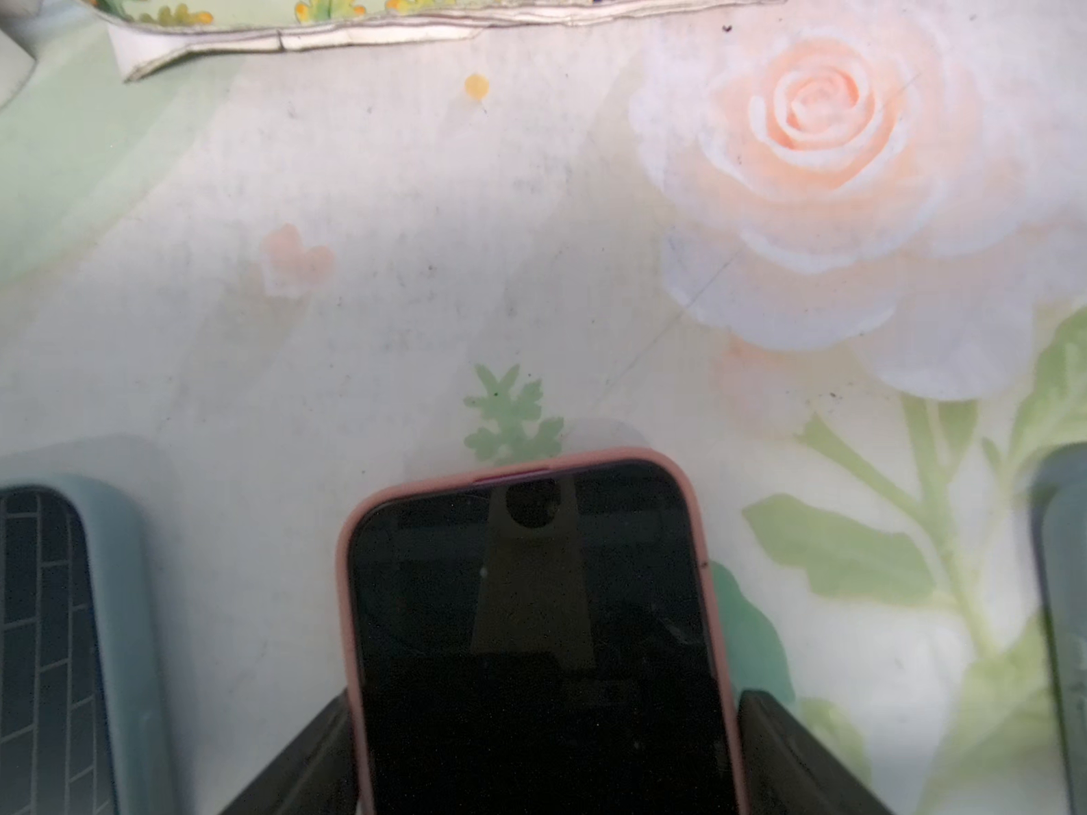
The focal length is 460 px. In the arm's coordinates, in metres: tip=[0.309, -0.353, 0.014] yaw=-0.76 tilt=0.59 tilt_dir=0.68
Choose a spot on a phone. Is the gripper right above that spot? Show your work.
Phone: pixel (540, 683)
Spot straight below the gripper: (550, 700)
Error right in the picture: about -0.002 m
Error up in the picture: about 0.008 m
Picture right, in the arm's axes = (cos(yaw), sin(yaw)) = (cos(-0.76), sin(-0.76)) = (0.725, -0.689)
Picture up, in the arm's axes = (-sin(yaw), cos(yaw)) = (0.689, 0.725)
Move = error right * picture right + error up * picture up = -0.002 * (0.725, -0.689) + 0.008 * (0.689, 0.725) = (0.004, 0.007) m
New position = tip + move = (0.309, -0.353) + (0.004, 0.007) = (0.313, -0.346) m
Length of the move = sqrt(0.004^2 + 0.007^2) = 0.008 m
Lined up (within 0.02 m)? 0.008 < 0.02, so yes
